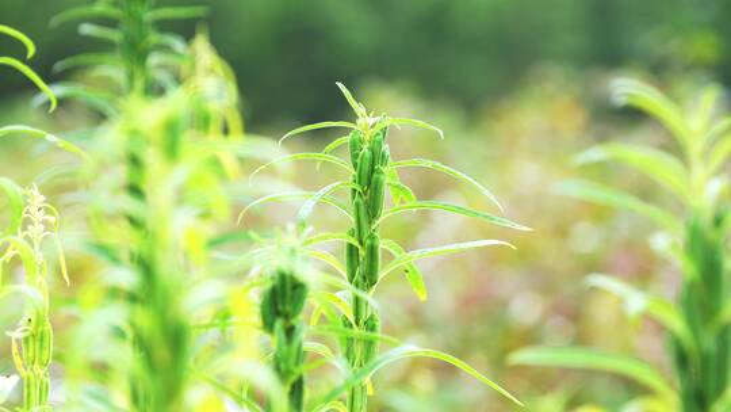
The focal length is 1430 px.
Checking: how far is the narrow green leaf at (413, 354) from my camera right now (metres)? Its depth is about 0.645 m.
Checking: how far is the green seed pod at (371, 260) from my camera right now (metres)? Its depth is about 0.692 m.
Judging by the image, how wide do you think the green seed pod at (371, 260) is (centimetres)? It measures about 0.8 cm.
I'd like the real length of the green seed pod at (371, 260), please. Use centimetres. around 2.8 cm
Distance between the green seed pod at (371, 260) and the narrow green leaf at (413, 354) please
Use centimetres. It comes to 6.5 cm.
